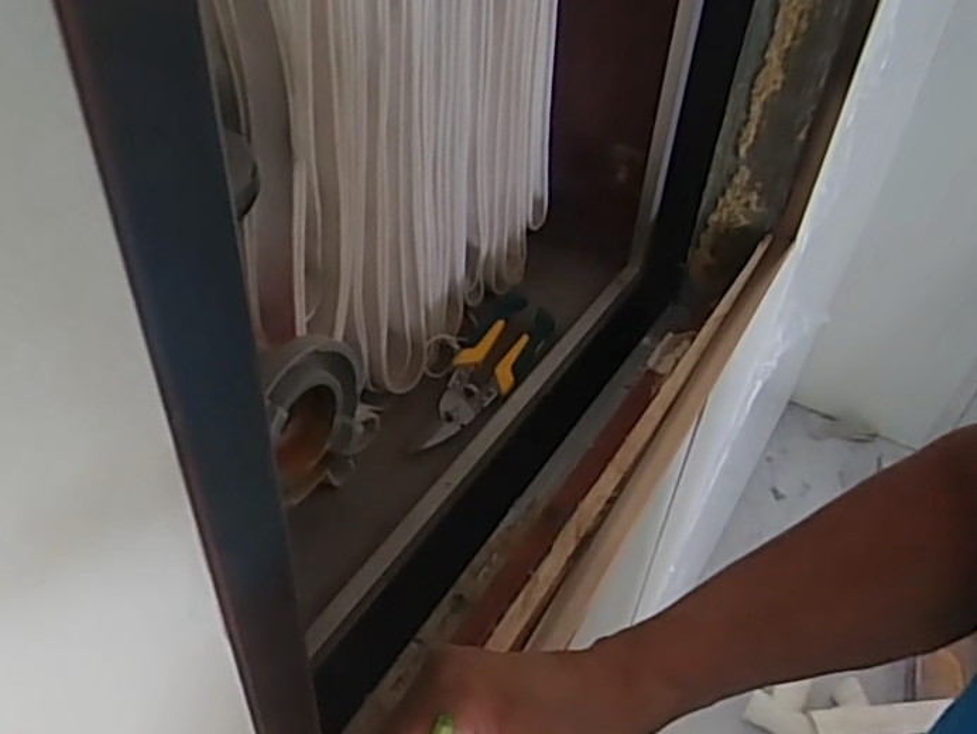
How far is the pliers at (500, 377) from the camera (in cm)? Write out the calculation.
Edges: (525, 303), (416, 449)
True span parallel to the image plane: about 15.9 cm
Span in the image = sqrt((525 - 416)^2 + (449 - 303)^2) = 182 px
Focal length: about 830 px
Distance from the camera = focal length * true span / span in the image = 830 * 15.9 / 182 = 72.5 cm
